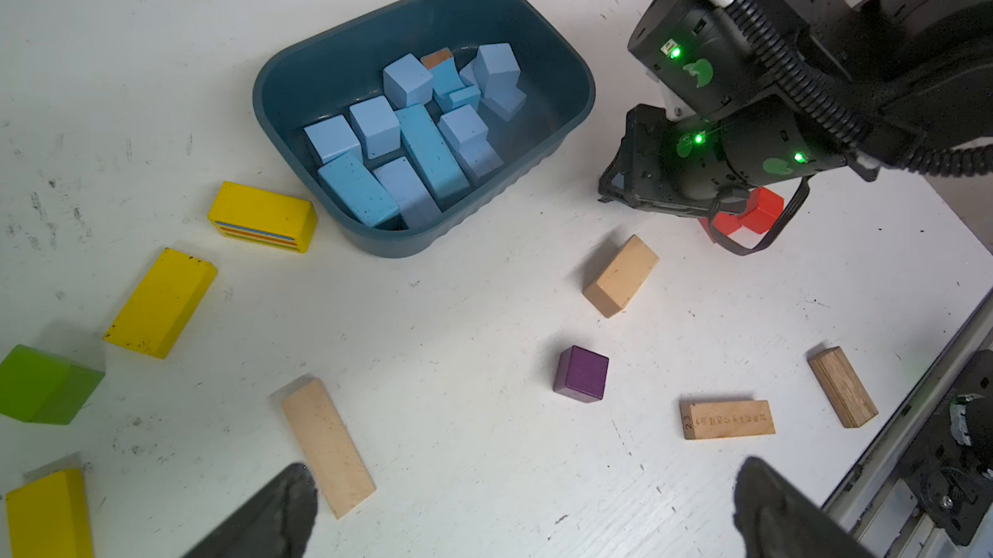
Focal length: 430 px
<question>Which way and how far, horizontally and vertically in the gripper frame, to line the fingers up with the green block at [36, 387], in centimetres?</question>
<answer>25.8 centimetres to the left / 7.7 centimetres down</answer>
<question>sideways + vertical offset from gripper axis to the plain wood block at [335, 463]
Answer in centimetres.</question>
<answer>11.6 centimetres to the left / 14.1 centimetres down</answer>
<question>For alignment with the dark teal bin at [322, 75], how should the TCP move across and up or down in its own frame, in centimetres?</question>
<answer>16.0 centimetres to the left / 4.6 centimetres up</answer>
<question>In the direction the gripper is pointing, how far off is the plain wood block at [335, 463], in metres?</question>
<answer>0.110 metres</answer>
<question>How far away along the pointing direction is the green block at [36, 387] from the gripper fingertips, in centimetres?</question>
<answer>10.4 centimetres</answer>
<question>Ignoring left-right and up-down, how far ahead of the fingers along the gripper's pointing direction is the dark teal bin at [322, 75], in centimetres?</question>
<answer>29.0 centimetres</answer>
